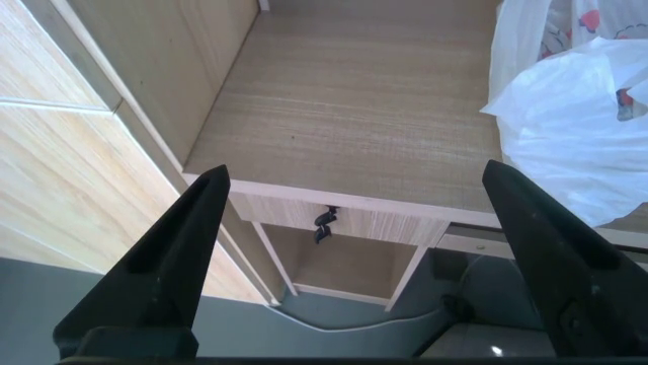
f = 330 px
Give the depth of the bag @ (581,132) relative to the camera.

Around 270 mm.

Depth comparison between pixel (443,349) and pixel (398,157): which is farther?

Pixel (443,349).

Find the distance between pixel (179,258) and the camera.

Around 88 mm.

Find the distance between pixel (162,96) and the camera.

Around 323 mm.

